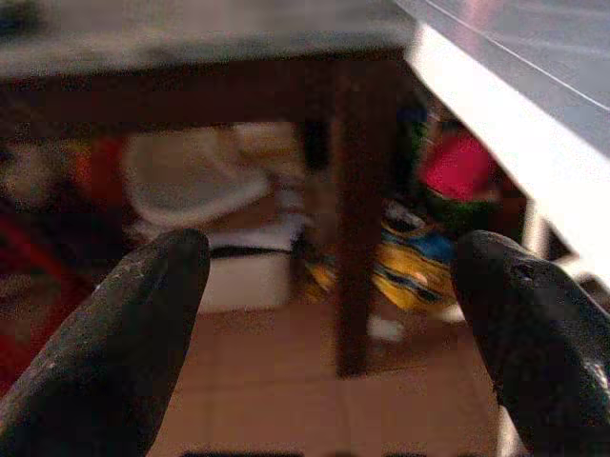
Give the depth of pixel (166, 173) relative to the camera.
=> 33.1 in
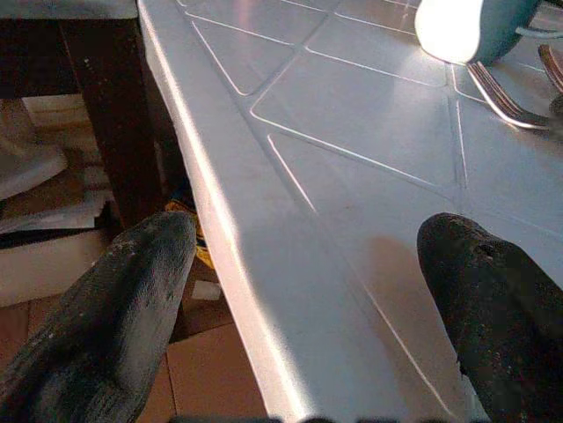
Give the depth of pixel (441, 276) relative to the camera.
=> 3.5 in
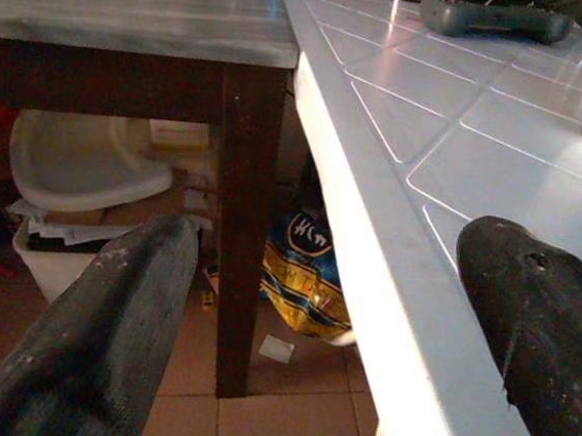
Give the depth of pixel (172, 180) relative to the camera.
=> 34.7 in
